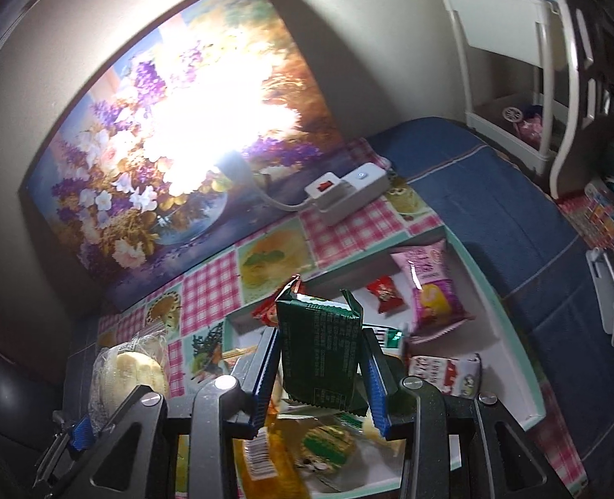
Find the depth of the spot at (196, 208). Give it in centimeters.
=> 39.5cm.
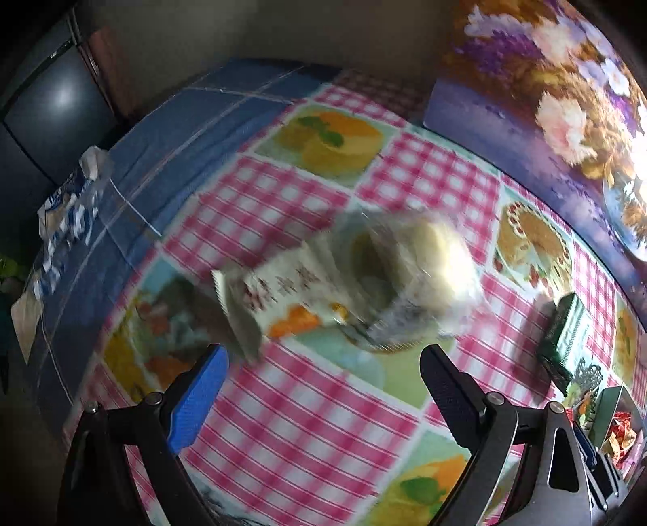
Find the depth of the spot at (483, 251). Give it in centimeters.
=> 17.6cm.
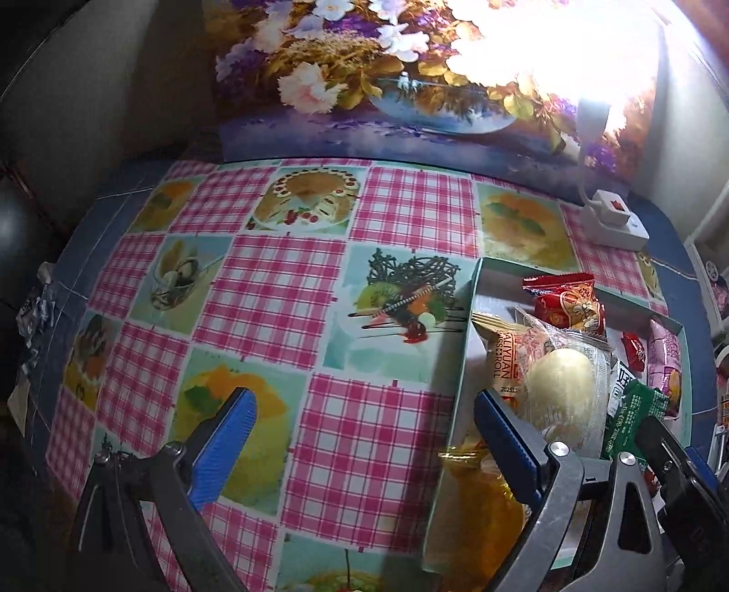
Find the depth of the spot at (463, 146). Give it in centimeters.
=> 27.3cm.
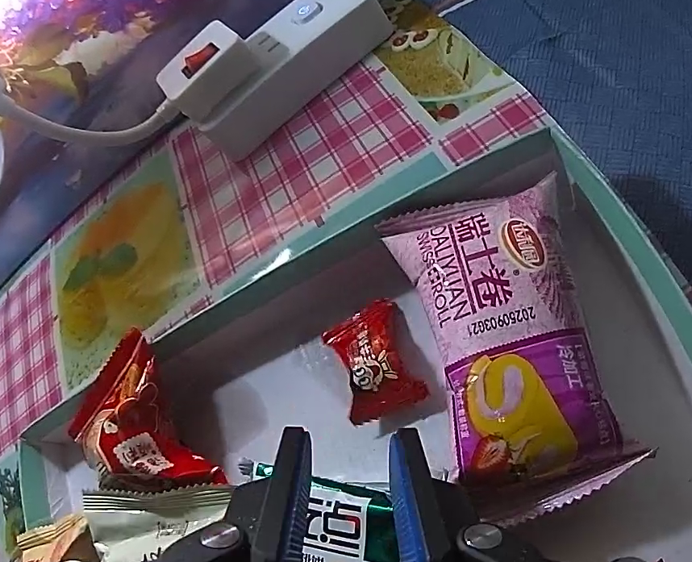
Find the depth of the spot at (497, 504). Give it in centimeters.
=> 12.6cm.
